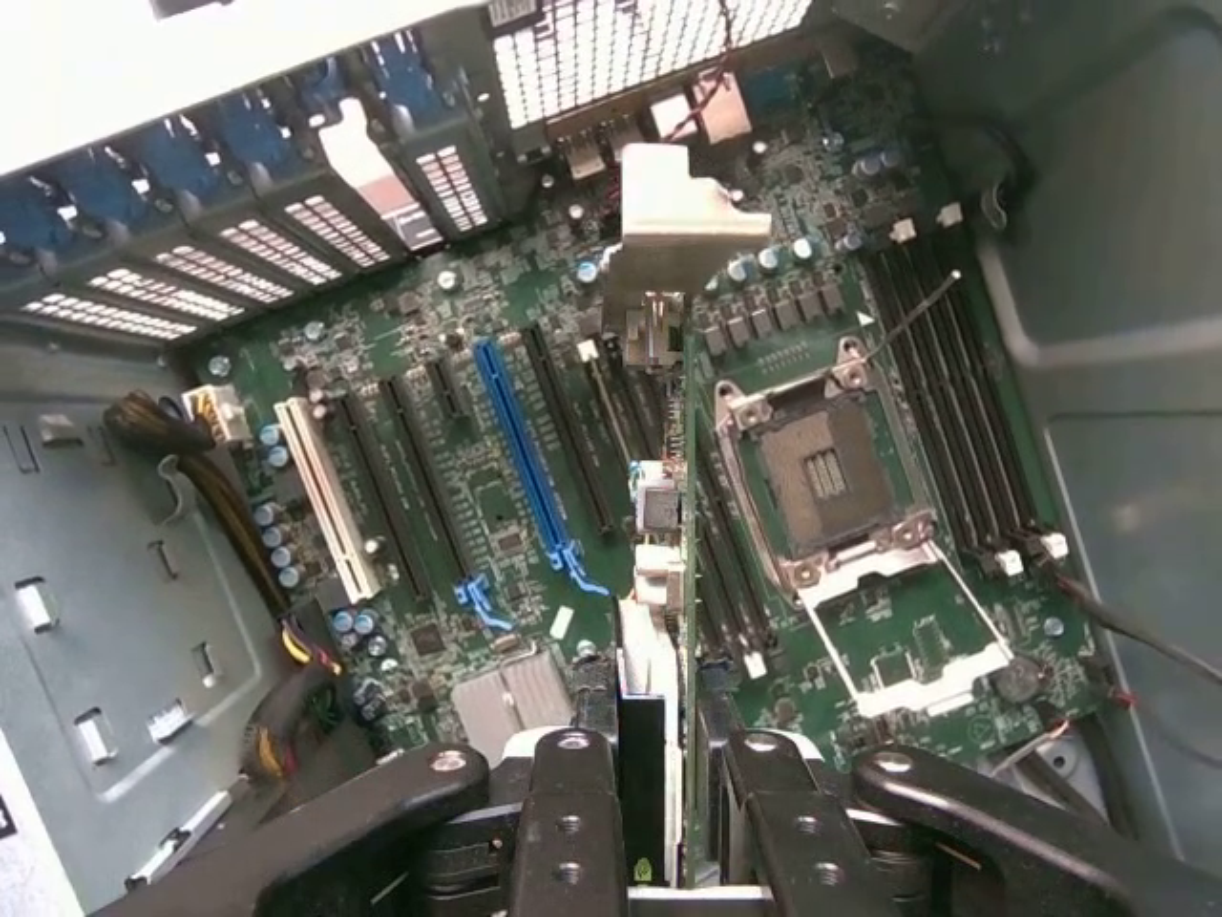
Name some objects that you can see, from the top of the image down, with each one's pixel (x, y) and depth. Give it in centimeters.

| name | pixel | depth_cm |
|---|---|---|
| black cable bundle | [138, 421] | 24.3 |
| green computer motherboard | [411, 423] | 30.6 |
| black cable bundle | [1104, 616] | 28.2 |
| black cable bundle | [273, 728] | 25.0 |

